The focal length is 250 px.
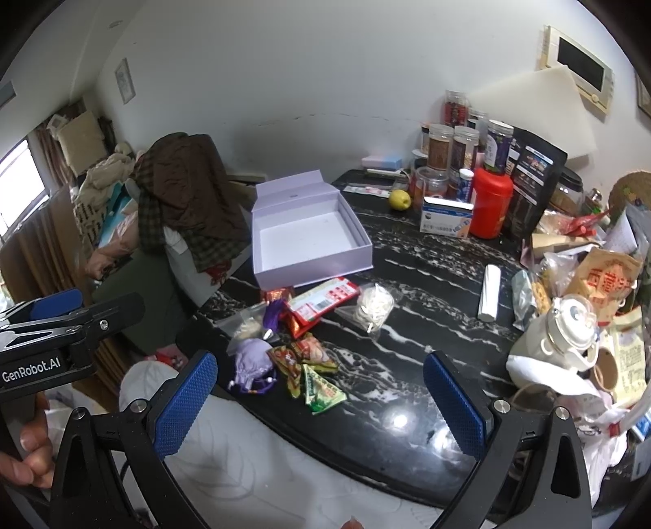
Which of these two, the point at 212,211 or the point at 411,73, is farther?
the point at 212,211

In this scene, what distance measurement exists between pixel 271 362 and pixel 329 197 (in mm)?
410

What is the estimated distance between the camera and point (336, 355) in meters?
0.36

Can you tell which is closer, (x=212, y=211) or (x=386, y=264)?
(x=386, y=264)

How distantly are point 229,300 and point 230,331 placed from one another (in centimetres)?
9.8

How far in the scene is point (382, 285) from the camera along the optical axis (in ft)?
1.47

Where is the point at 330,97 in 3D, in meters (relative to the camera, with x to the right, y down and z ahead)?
(0.030, -0.588, 0.662)

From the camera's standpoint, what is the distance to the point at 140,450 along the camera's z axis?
45 millimetres

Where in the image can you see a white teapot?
(565, 333)

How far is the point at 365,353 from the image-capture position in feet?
1.19

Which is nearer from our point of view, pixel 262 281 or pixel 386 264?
pixel 262 281

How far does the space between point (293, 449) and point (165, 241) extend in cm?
91.7

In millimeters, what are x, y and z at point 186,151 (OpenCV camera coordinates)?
(-552, -519, 824)

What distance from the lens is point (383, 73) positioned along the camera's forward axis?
522 mm

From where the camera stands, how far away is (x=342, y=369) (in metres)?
0.35

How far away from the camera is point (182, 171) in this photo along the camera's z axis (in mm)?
827

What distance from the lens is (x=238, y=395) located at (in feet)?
1.10

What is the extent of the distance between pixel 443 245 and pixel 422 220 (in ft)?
0.24
